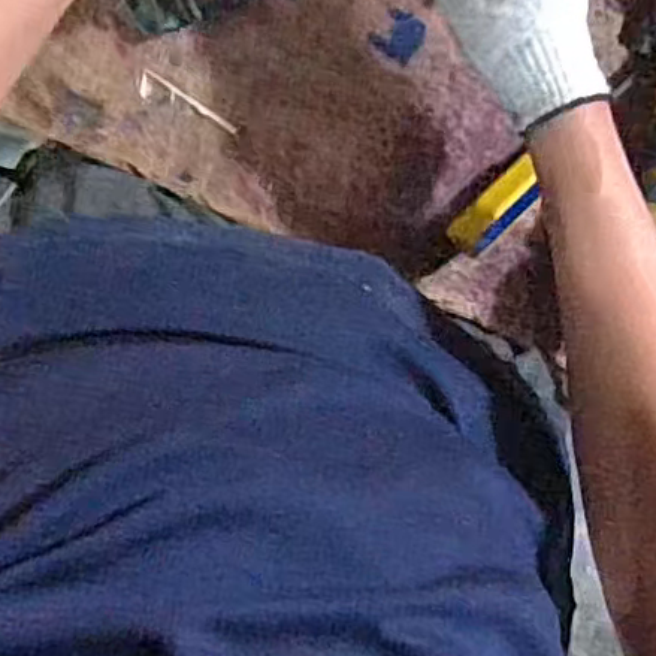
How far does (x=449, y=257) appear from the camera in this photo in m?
0.523

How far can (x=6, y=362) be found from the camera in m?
0.383

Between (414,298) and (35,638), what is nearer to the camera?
(35,638)

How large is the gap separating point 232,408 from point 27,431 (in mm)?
78

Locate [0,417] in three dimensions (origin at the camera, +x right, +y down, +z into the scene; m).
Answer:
(-0.129, 0.035, 0.352)

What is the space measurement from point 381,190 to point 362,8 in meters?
0.107

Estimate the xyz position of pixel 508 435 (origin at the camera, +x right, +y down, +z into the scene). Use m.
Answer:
(0.090, 0.052, 0.441)

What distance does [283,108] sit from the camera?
50.2cm

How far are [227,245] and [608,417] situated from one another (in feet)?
0.659

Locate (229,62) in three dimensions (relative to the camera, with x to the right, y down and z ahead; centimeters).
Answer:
(-5.7, -15.5, 49.5)

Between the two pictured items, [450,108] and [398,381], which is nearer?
[398,381]

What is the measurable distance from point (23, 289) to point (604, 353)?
0.893 ft

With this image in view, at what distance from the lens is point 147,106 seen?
19.47 inches

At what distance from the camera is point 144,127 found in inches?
19.57

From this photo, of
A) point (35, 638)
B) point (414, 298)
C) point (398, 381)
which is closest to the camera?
point (35, 638)

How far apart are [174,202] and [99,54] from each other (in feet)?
0.313

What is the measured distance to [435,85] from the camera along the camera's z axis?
1.662 feet

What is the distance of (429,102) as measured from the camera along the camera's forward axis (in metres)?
0.507

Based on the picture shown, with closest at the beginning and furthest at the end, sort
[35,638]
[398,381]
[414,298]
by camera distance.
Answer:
[35,638], [398,381], [414,298]

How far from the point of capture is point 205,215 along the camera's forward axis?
479 millimetres

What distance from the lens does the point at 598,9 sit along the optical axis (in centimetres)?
50.6

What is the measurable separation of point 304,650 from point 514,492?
0.148 meters
